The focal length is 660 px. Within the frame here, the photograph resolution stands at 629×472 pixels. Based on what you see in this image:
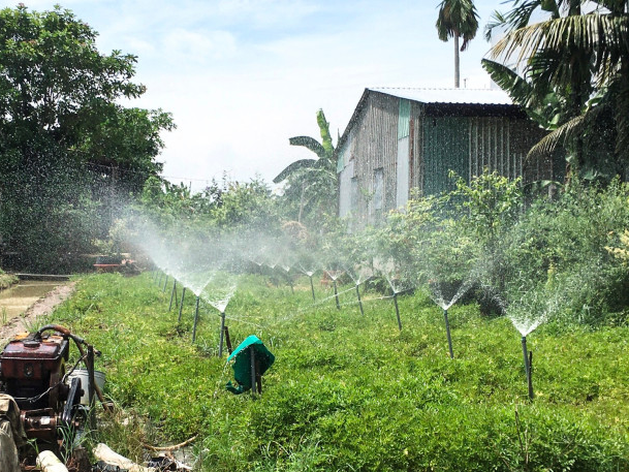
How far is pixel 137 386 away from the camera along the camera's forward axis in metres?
6.49

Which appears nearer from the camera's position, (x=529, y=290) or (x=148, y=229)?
(x=529, y=290)

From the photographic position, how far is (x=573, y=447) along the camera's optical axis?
4.57m

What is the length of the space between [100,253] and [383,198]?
12.1m

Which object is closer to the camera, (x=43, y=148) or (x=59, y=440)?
(x=59, y=440)

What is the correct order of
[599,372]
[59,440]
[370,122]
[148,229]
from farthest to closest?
1. [148,229]
2. [370,122]
3. [599,372]
4. [59,440]

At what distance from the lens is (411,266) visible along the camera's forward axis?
1487cm

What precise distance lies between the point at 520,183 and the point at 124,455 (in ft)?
44.1

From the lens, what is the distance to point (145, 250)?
2578 centimetres

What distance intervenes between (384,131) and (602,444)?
15268 mm

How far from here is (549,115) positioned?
16194mm

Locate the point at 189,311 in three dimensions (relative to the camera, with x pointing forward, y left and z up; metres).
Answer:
(11.99, 2.29, -1.38)

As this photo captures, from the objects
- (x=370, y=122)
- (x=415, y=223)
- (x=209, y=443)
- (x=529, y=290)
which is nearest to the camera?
(x=209, y=443)

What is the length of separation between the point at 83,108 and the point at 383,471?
23.3m

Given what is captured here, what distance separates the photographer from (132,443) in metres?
5.11

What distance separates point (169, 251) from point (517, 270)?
14199mm

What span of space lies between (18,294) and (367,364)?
12968mm

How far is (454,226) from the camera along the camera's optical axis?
46.5ft

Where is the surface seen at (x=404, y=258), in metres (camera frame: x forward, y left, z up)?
(15.01, -1.98, -0.51)

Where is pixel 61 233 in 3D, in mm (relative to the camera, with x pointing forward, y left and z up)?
(23945, 9419, 75)

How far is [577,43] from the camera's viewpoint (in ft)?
44.5

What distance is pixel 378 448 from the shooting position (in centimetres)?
442

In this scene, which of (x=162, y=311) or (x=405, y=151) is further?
(x=405, y=151)
